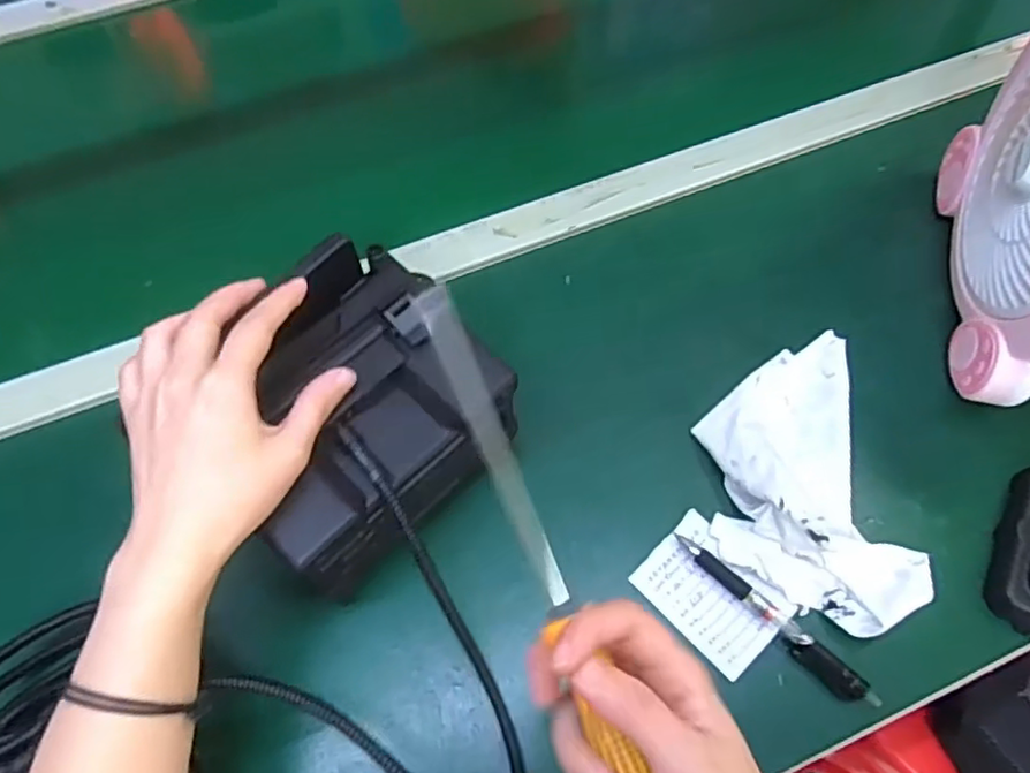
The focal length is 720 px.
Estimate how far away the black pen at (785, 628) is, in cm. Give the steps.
Edge pixels: (676, 538), (868, 698)
Physical size across the line of sight ≈ 15.3 cm
Apparent size = sqrt((868 - 676)^2 + (698 - 538)^2) = 250 px
Depth = focal length * physical size / apparent size = 720 * 15.3 / 250 = 44.1 cm
